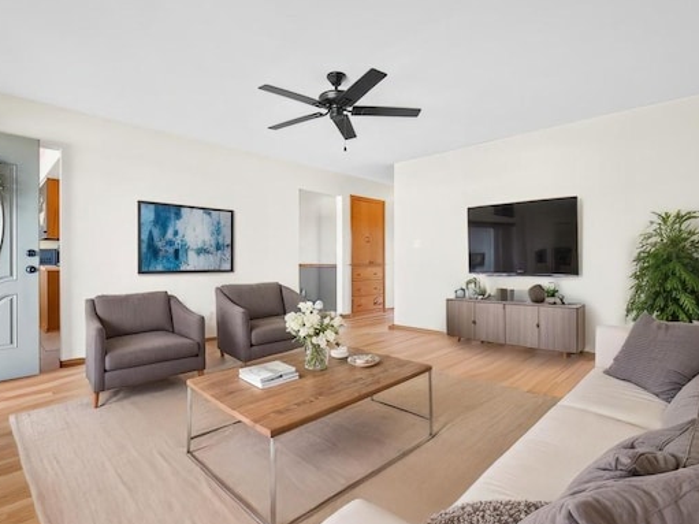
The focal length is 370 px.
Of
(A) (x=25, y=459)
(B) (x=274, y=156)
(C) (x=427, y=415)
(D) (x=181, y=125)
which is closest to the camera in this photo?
(A) (x=25, y=459)

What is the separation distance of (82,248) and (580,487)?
4.38m

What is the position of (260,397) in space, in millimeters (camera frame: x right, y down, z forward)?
(-456, 687, 1838)

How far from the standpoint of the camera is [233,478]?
5.93 ft

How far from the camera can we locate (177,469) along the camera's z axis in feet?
6.09

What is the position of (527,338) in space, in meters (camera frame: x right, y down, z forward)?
(1.93, 0.84, 4.15)

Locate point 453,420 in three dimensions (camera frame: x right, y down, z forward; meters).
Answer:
(0.69, 1.07, 2.50)

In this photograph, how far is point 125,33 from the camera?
7.84 ft

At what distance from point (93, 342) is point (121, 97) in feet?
7.34

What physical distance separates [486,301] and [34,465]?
4216 millimetres

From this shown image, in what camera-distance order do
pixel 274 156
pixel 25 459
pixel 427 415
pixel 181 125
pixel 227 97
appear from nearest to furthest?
1. pixel 25 459
2. pixel 427 415
3. pixel 227 97
4. pixel 181 125
5. pixel 274 156

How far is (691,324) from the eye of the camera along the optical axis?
6.84 feet

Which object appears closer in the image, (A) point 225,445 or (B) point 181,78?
(A) point 225,445

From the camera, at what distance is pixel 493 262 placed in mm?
4639

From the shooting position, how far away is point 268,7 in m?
2.20

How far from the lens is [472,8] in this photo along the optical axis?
2277 mm

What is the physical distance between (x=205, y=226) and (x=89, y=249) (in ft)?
4.30

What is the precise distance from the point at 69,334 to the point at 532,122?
536 cm

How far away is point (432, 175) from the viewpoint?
5.34 meters

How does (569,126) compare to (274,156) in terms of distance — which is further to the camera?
(274,156)

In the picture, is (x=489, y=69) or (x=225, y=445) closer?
(x=225, y=445)

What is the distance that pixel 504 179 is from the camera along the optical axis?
4670mm

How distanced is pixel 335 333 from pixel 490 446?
1.11 m
